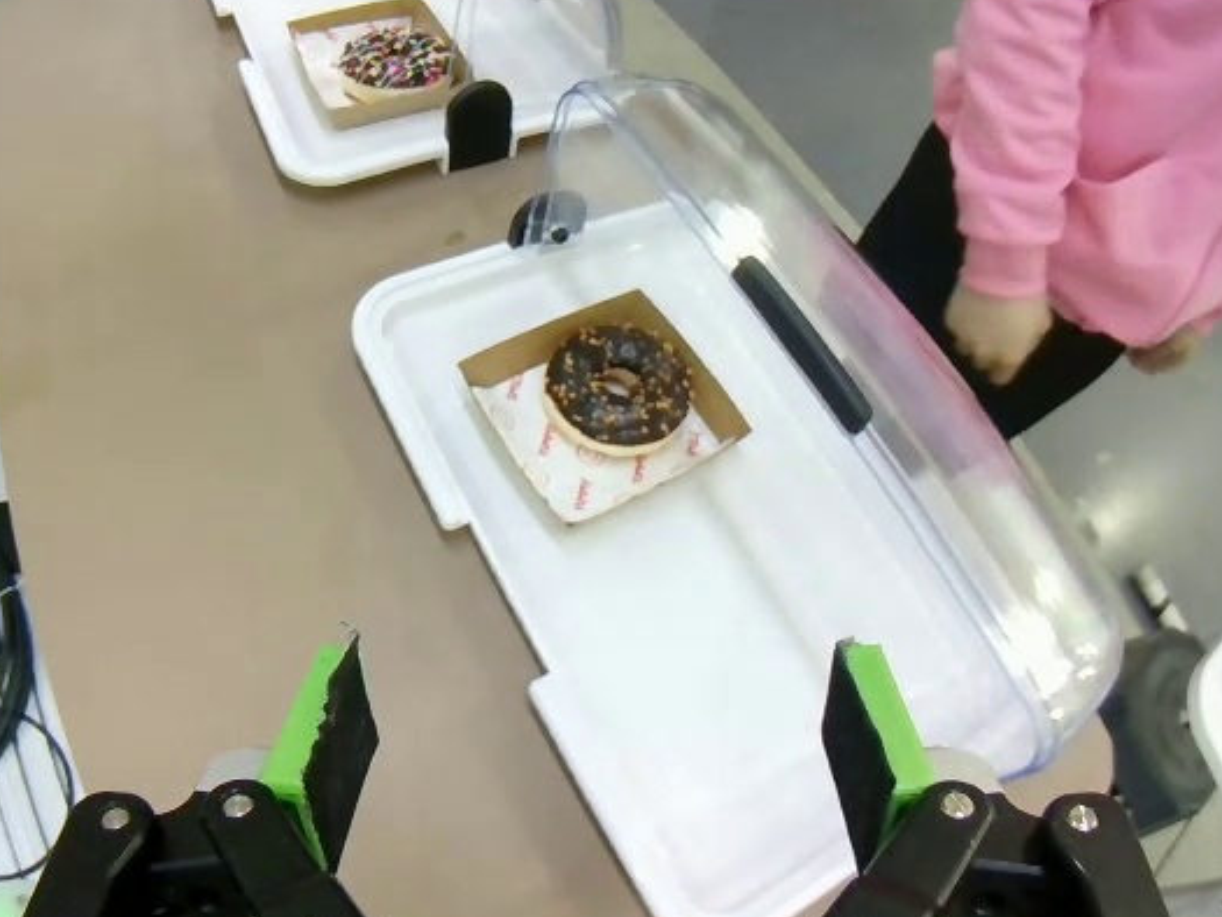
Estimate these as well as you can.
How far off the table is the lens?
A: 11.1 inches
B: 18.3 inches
B

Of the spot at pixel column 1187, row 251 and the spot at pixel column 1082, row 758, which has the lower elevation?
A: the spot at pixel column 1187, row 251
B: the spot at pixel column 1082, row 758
B

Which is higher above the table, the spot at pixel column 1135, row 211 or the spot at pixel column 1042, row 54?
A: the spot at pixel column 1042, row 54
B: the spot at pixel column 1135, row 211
A

